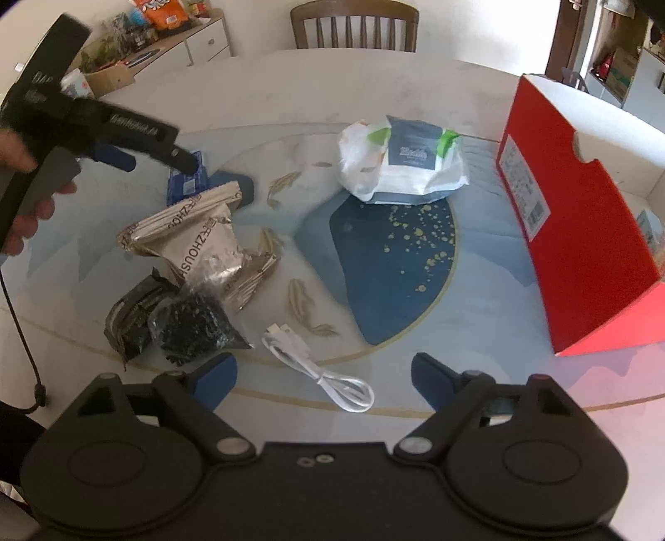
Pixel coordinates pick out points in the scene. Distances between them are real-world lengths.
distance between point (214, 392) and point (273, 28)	1319 mm
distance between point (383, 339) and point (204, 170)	241 mm
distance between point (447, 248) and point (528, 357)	104 mm
